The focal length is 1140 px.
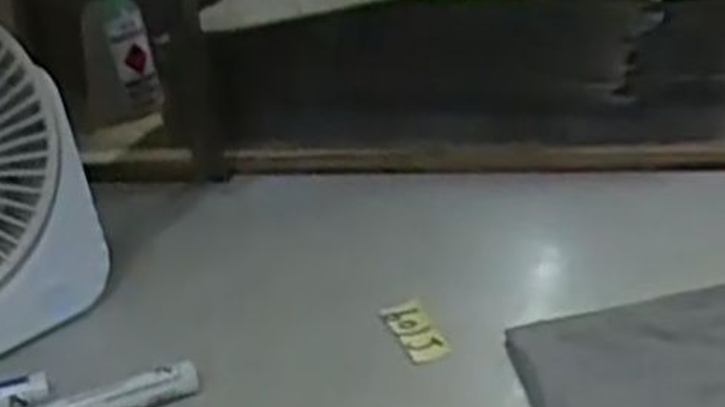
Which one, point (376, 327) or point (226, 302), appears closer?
point (376, 327)

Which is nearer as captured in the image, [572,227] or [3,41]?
[3,41]

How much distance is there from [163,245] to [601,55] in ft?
1.081

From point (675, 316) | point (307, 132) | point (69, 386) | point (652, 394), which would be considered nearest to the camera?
point (652, 394)

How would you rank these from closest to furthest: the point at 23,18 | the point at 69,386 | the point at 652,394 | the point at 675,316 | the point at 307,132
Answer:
1. the point at 652,394
2. the point at 675,316
3. the point at 69,386
4. the point at 307,132
5. the point at 23,18

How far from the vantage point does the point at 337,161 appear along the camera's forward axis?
2.753 feet

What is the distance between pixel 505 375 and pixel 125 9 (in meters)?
0.542

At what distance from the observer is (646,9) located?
804mm

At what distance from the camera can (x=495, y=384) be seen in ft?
1.780

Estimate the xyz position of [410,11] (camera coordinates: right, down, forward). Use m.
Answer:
(0.034, -0.140, 0.834)

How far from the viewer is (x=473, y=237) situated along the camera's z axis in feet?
2.479

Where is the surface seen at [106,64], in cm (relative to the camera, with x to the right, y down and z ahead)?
(-21.9, -11.9, 96.6)

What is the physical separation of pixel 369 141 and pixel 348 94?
0.041m

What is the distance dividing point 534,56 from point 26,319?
0.398m

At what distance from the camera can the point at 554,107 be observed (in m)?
0.833

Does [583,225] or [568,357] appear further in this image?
[583,225]

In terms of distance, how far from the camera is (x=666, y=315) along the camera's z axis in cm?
56.2

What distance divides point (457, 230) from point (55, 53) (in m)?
0.456

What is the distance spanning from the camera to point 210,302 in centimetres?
67.3

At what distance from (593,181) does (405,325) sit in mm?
225

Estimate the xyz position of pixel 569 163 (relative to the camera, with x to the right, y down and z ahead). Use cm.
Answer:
(14.3, -2.8, 80.1)

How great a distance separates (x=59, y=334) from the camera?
0.681m

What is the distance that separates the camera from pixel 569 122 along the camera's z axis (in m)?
0.839
